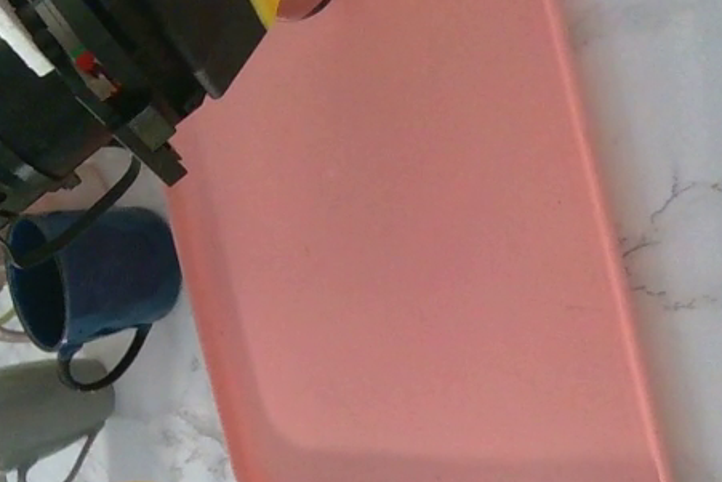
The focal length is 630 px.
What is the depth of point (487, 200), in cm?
26.4
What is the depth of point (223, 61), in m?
0.251
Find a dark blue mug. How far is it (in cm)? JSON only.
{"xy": [112, 281], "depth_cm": 38.8}
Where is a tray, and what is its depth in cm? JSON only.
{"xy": [397, 245], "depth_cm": 30.0}
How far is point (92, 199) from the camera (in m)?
0.467
